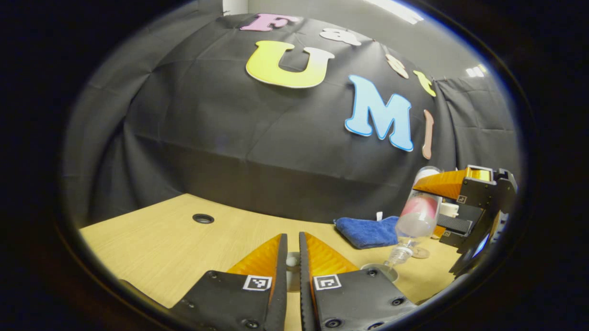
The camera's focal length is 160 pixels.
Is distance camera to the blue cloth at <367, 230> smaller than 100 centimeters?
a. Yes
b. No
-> a
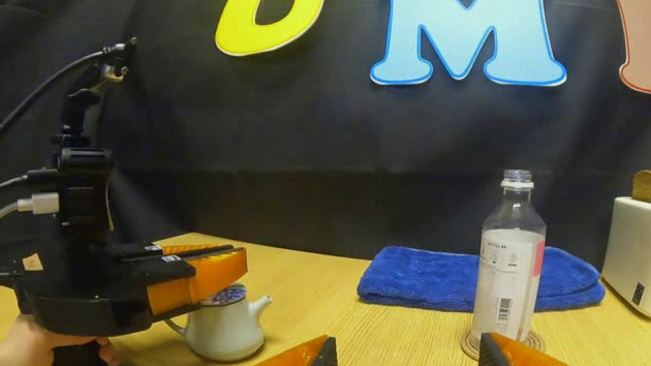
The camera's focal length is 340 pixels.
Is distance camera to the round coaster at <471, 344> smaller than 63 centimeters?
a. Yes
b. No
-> a
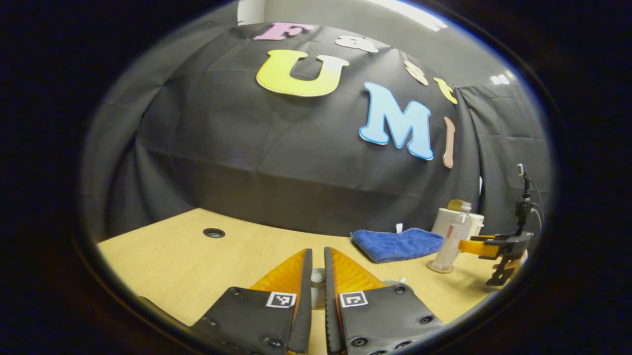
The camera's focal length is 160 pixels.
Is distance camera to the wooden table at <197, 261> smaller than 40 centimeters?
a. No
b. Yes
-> b
